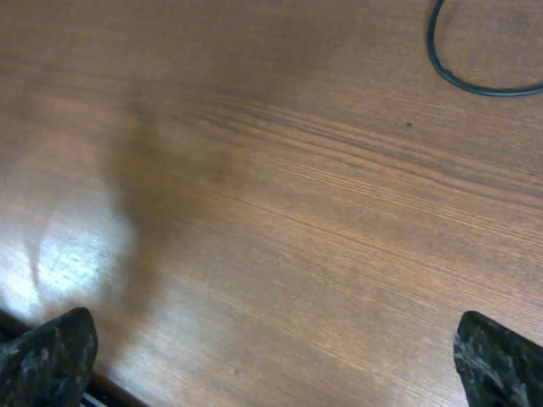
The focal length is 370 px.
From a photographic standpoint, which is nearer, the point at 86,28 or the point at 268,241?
the point at 268,241

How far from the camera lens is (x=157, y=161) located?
1.435ft

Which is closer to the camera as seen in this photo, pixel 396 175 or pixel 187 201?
pixel 396 175

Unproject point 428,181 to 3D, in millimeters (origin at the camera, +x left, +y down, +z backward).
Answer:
(-140, -20, -326)

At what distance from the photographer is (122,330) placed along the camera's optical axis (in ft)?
1.403

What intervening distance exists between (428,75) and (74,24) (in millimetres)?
484

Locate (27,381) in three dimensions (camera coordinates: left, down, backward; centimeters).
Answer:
(4.7, 3.4, -7.1)

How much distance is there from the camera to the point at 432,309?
1.026 feet

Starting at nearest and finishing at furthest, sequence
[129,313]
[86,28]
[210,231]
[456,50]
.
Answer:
[456,50], [210,231], [129,313], [86,28]

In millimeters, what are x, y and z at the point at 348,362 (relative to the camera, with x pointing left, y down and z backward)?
(-71, 145, -333)

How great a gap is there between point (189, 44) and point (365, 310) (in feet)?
1.180

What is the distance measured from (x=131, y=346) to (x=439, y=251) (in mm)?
345

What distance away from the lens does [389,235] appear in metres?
0.332

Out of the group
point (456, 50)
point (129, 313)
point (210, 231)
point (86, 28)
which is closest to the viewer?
point (456, 50)

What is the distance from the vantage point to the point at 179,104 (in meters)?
0.435

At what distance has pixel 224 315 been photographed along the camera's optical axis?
0.383 meters

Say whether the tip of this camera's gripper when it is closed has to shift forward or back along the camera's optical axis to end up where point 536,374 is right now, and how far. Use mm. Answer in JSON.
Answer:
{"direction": "back", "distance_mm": 29}

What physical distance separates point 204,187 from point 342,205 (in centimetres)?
15.5

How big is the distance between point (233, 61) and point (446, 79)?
0.736 ft

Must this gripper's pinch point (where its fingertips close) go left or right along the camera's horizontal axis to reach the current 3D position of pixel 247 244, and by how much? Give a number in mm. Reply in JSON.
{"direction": "left", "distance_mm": 26}

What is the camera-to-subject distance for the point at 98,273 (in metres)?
0.450

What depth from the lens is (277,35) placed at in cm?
39.8

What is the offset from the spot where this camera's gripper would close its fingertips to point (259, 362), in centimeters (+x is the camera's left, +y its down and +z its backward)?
(1.3, 12.3, -26.8)

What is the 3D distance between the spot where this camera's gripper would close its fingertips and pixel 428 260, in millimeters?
262

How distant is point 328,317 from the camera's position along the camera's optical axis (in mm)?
344

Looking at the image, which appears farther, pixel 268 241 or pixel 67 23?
pixel 67 23

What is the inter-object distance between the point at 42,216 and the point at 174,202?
0.700 ft
